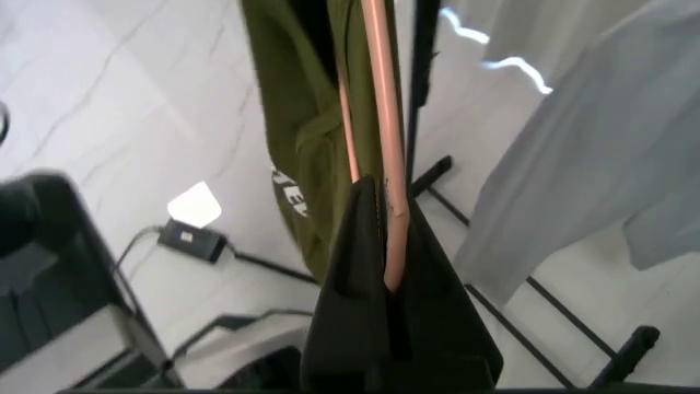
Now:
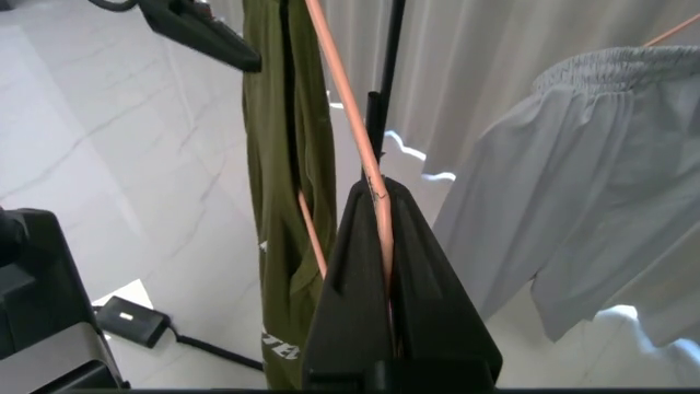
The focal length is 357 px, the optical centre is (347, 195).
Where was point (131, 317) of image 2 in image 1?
[191, 237]
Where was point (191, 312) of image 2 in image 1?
[245, 228]
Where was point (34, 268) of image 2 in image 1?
[54, 245]
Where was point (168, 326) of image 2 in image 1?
[226, 245]
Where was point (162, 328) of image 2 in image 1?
[220, 247]
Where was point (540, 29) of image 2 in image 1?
out of view
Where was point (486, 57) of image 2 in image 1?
out of view
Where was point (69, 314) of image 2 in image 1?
[96, 295]
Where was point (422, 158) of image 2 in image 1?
[483, 41]
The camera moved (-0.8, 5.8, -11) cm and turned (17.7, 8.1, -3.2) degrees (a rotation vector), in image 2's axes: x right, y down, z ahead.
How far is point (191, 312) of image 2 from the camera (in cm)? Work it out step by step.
Same point in image 1: (245, 228)
Lens distortion: small
With the camera's turn undone = (245, 228) rotated by (-17.7, -8.1, 3.2) degrees = (171, 344)
Parallax in y = 344 - 312 = 32 px
Pixels from centre = 344 - 195 = 149 px
Depth = (focal length * move down - pixels from centre * move ahead) / parallax = (357 * 5.8 - 149 * (-11)) / 32 = (2070.6 - (-1639)) / 32 = 3709.6 / 32 = 115.9 cm
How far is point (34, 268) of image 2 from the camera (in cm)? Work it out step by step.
Same point in image 1: (54, 245)
Lens distortion: small
With the camera's turn undone = (54, 245) rotated by (-17.7, -8.1, 3.2) degrees = (-87, 361)
Parallax in x = -87 - 34 = -121 px
Pixels from centre = -87 - 347 = -434 px
Depth = (focal length * move right - pixels from centre * move ahead) / parallax = (357 * (-0.8) - (-434) * (-11)) / (-121) = (-285.6 - 4774) / (-121) = -5059.6 / (-121) = 41.8 cm
